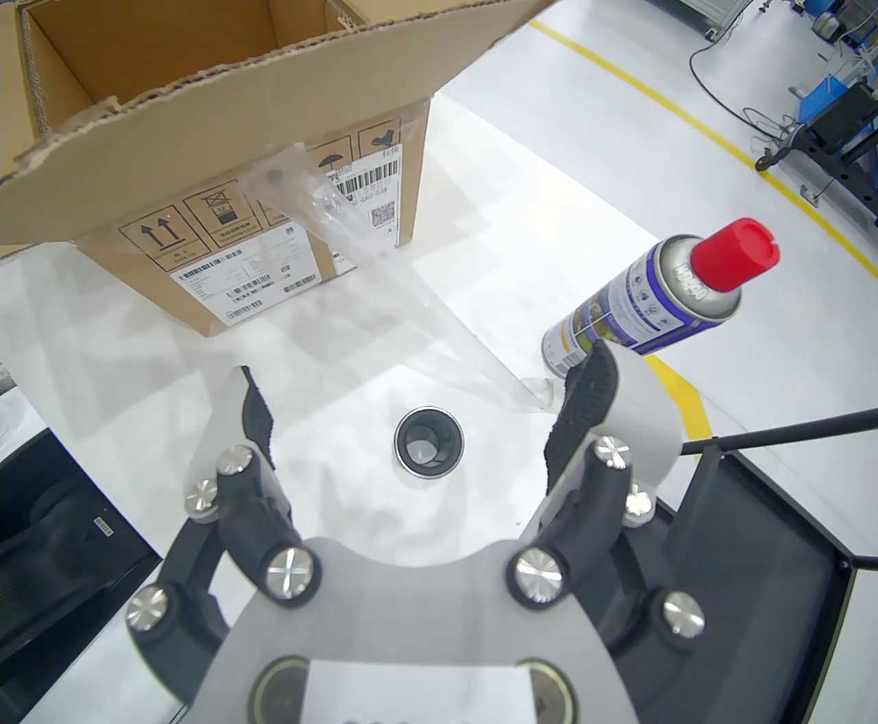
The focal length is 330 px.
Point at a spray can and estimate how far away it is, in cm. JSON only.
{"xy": [681, 290], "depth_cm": 18.8}
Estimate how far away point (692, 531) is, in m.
0.487
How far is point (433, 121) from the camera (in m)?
0.430
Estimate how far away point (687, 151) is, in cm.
152.2
